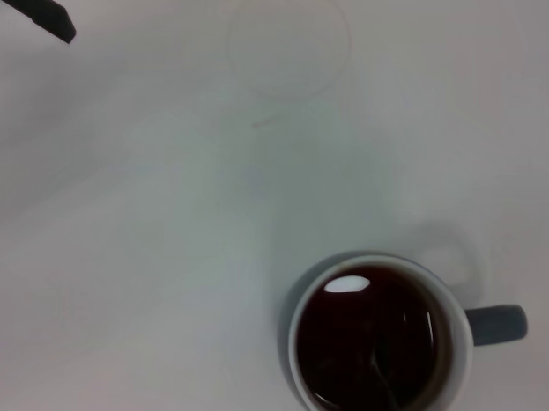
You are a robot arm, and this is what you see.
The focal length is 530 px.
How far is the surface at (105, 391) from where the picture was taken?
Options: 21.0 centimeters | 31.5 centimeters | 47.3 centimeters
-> 31.5 centimeters
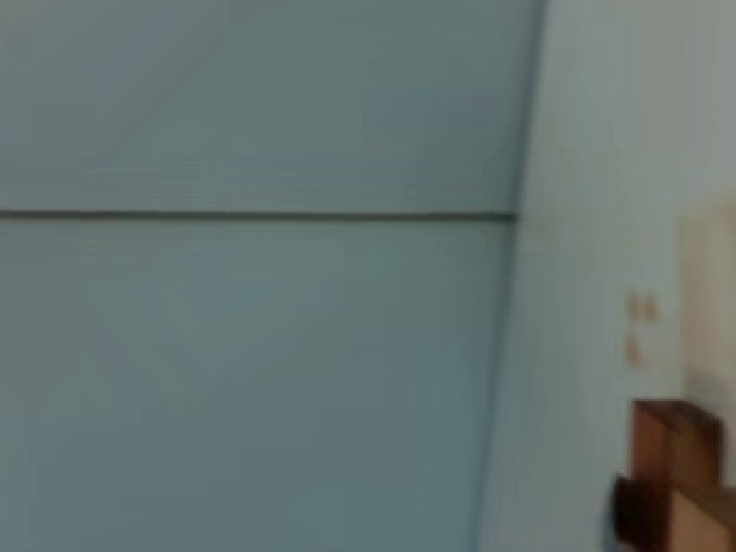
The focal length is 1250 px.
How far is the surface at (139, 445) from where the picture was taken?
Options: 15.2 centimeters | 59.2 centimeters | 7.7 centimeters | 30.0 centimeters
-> 59.2 centimeters
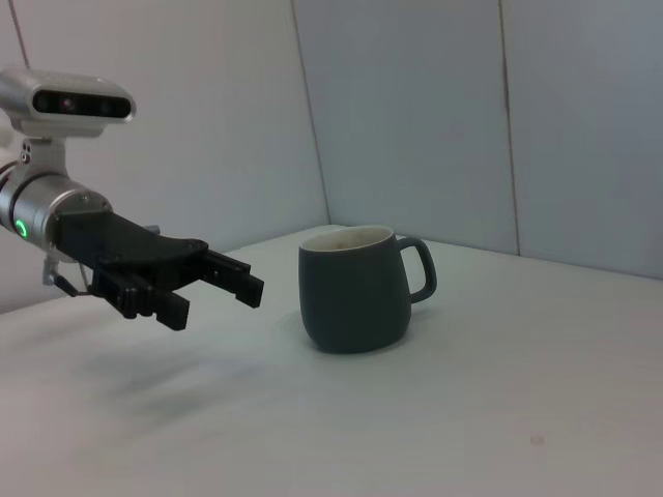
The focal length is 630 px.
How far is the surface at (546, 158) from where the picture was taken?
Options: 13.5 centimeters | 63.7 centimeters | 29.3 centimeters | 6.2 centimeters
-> 63.7 centimeters
